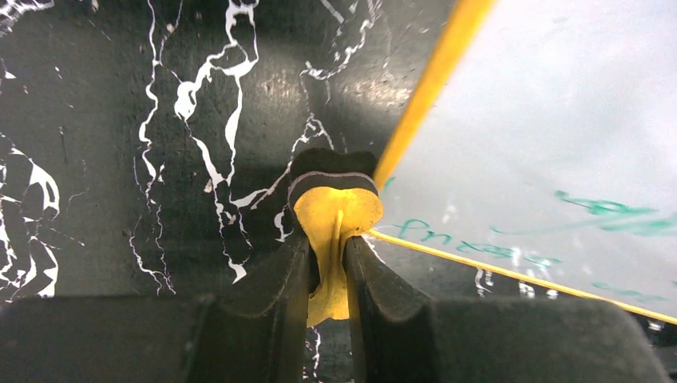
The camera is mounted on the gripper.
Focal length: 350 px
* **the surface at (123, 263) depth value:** 19.9 cm
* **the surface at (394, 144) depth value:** 12.1 cm
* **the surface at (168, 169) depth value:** 19.5 cm
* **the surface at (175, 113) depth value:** 19.1 cm
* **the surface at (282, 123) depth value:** 20.2 cm
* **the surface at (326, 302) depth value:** 13.8 cm
